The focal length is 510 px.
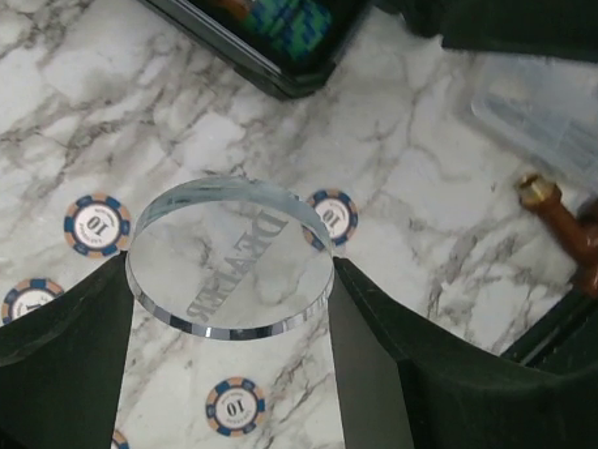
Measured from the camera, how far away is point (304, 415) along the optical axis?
1.188 feet

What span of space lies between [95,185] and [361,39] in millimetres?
205

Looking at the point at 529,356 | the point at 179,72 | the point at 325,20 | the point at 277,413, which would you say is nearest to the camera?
the point at 325,20

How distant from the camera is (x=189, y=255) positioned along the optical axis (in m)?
0.14

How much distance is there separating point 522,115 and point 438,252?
0.12 m

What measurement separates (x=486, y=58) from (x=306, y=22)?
160mm

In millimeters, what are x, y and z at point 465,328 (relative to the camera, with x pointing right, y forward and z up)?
(123, 395, -77)

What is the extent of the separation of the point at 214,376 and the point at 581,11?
286mm

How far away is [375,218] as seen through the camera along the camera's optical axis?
368mm

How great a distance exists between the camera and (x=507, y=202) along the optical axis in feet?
1.31

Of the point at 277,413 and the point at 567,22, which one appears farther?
the point at 277,413

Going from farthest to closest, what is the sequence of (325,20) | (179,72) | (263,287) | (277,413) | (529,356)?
(529,356)
(277,413)
(179,72)
(325,20)
(263,287)

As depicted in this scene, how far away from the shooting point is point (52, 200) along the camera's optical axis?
304 mm

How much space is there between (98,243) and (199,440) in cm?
14.8

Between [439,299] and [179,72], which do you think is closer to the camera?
[179,72]

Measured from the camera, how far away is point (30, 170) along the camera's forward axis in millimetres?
299

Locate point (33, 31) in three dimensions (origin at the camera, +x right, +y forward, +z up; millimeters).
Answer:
(-162, 294, 118)

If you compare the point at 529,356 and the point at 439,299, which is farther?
the point at 529,356

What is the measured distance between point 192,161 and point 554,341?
31.3 cm

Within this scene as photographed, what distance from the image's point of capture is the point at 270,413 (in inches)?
13.97

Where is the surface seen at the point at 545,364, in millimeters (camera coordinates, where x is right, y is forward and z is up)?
(191, 418, -109)

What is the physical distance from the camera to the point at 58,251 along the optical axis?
1.007 feet

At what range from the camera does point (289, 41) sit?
298 mm
